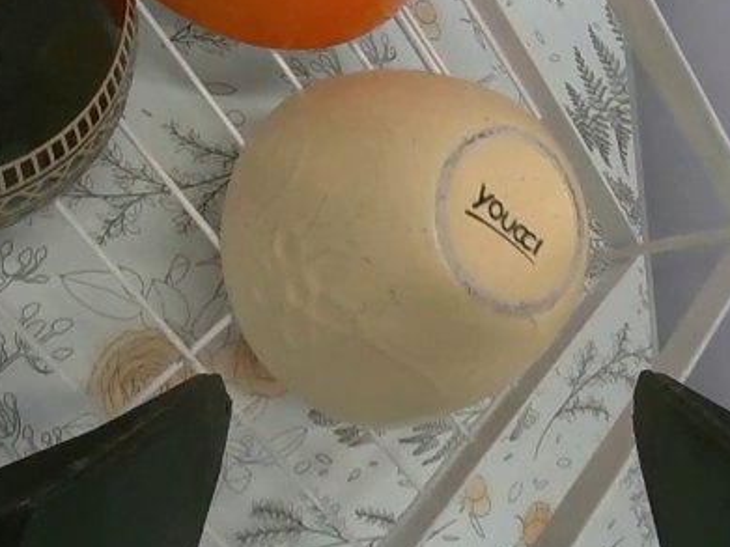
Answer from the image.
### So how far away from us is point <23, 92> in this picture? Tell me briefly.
About 0.15 m from the camera.

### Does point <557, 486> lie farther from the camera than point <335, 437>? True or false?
True

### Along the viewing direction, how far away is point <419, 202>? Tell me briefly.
The depth is 0.17 m.

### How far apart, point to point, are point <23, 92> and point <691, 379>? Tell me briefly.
Around 0.35 m, point to point.

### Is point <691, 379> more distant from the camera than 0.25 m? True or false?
True

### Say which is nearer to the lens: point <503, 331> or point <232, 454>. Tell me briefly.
Point <503, 331>, I think.

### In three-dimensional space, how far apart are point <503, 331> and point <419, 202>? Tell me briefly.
It comes to 0.04 m.

